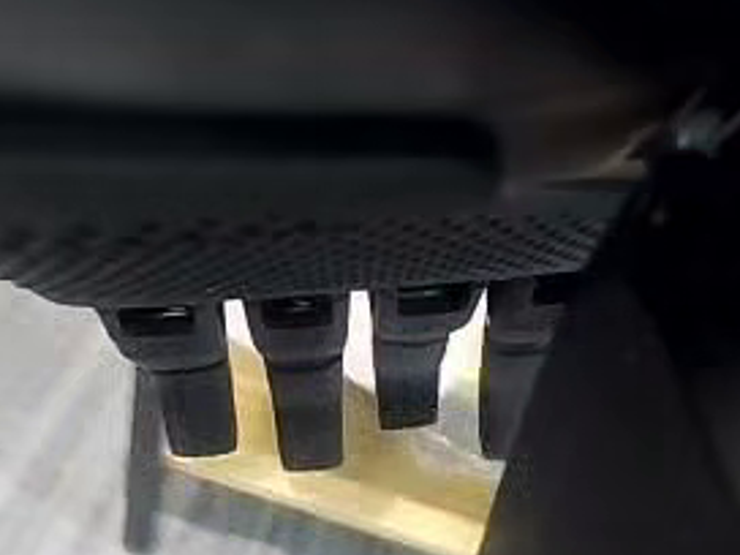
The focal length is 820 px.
[request] What distance separates point <66, 246> from the camera (millimeters)?
[reply] 74 millimetres.
[request] Range to point <670, 384> (millimeters)?
[reply] 56 millimetres or so.
[request] Which is the more faraway one, point <306, 431> or point <412, 229>?
[reply] Point <306, 431> is the farther one.
[request] Where along the depth axis is point <507, 477>, counting from the camera (millimeters)?
[reply] 75 millimetres or so.
